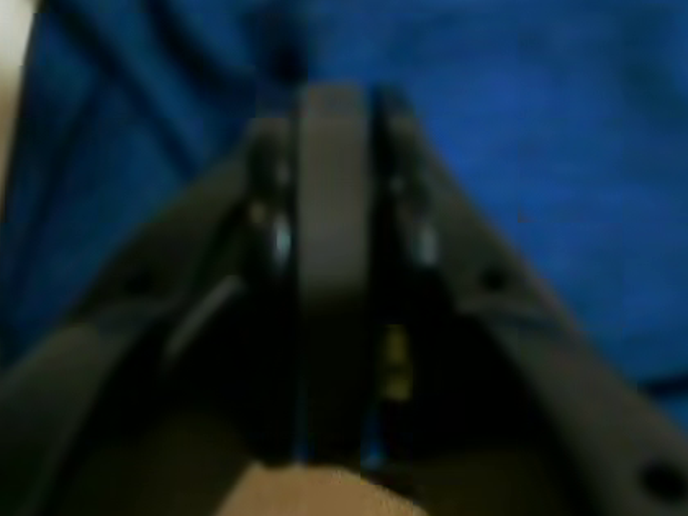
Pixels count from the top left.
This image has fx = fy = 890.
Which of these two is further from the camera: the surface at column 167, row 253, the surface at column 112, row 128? The surface at column 112, row 128.
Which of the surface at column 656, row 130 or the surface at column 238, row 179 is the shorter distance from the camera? The surface at column 238, row 179.
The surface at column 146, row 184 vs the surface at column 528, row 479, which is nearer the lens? The surface at column 528, row 479.
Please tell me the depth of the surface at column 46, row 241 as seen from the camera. ~183 mm.
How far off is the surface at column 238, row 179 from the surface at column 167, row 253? ~15 mm.
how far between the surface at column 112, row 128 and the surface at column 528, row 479 ~130 mm.
